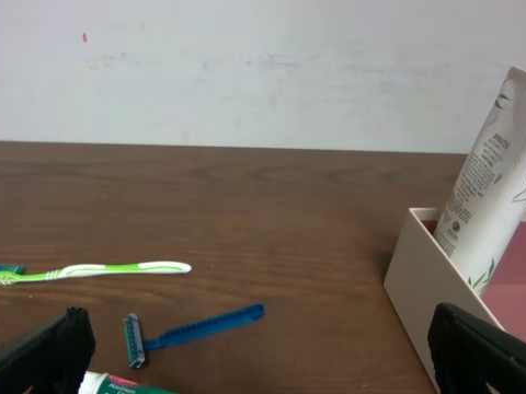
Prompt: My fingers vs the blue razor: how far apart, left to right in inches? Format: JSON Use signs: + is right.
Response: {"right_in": -2.3}

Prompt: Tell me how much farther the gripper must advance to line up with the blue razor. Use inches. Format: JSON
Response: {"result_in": 5.4}

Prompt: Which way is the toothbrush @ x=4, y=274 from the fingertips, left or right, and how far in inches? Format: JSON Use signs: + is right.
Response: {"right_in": -9.1}

